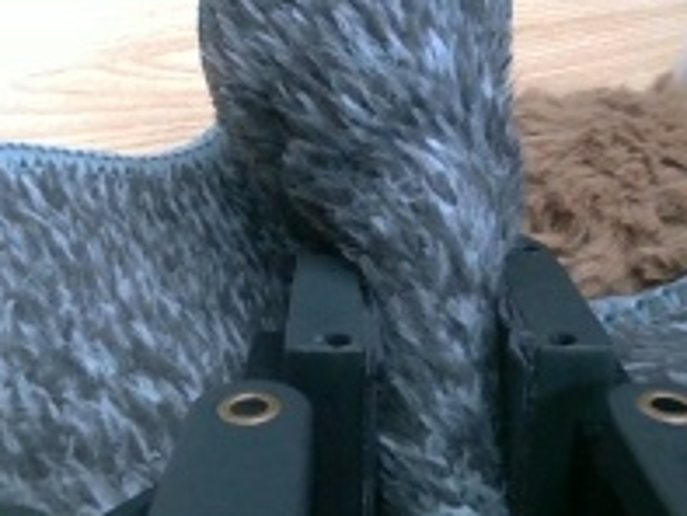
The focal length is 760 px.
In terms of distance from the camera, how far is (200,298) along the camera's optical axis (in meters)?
0.132

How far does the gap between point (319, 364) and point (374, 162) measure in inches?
1.19

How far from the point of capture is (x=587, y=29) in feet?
1.171

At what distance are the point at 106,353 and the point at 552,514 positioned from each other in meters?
0.074

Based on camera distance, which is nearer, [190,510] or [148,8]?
[190,510]

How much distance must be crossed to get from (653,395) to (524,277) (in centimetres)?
2.5

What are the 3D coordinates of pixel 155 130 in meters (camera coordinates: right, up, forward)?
(-0.058, 0.039, 0.238)

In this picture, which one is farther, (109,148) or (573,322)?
(109,148)

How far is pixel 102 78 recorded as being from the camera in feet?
0.803

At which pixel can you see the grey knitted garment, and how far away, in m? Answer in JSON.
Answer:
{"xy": [50, 322], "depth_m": 0.122}

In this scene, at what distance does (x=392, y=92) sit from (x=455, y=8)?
1.5 centimetres

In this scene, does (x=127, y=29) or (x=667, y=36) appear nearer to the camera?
(x=127, y=29)

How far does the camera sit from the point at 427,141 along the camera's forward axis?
0.098m

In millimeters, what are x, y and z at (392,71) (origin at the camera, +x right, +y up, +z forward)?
(6, 24, 98)

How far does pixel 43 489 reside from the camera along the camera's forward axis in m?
0.106

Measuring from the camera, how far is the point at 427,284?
0.094 meters

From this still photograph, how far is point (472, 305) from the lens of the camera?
0.306ft

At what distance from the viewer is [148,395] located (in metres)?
0.119
